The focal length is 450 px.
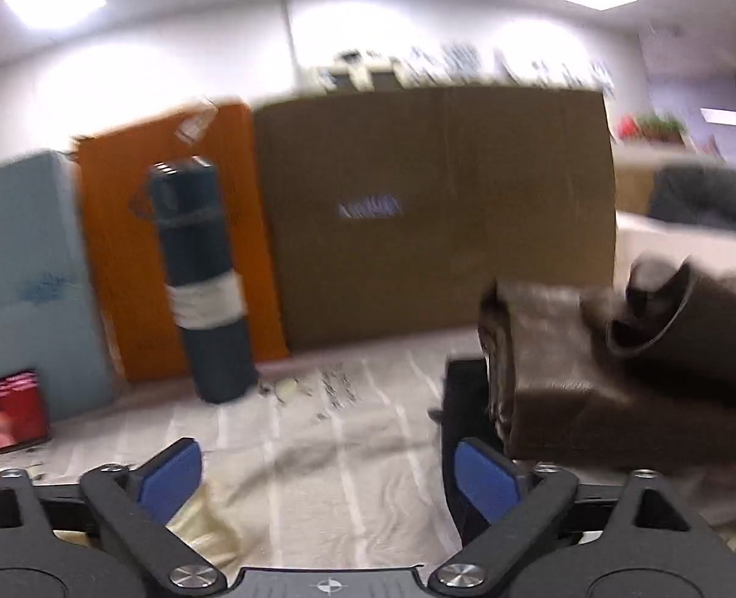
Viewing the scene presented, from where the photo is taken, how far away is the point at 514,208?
1.250ft

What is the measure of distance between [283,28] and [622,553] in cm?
363.7

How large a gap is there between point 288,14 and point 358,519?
3608 mm

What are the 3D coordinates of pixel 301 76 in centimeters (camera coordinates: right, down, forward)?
(-46.7, -166.5, 305.1)

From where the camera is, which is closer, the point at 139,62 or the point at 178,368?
the point at 178,368

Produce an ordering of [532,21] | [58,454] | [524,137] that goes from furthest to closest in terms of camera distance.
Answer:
[532,21] > [524,137] > [58,454]

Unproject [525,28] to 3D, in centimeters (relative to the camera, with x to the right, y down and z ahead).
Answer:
(141.8, -242.3, 332.3)

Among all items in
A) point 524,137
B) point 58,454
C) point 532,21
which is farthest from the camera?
point 532,21

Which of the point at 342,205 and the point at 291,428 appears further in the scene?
the point at 342,205

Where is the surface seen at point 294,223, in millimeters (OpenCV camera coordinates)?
(-59, -62, 365)

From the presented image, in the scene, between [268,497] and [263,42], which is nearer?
[268,497]

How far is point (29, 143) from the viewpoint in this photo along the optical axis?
260.7cm

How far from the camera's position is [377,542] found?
18.2cm

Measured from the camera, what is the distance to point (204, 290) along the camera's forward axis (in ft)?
1.00

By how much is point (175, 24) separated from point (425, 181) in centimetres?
342.2

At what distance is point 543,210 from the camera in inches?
15.12

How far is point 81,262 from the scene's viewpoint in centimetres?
31.6

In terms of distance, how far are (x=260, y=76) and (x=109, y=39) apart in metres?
1.26

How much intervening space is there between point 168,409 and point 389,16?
3639mm

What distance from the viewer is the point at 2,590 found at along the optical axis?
0.04 m

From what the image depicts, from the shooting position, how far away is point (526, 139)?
0.36m

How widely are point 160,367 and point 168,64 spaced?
10.811 feet

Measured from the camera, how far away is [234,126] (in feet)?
1.07
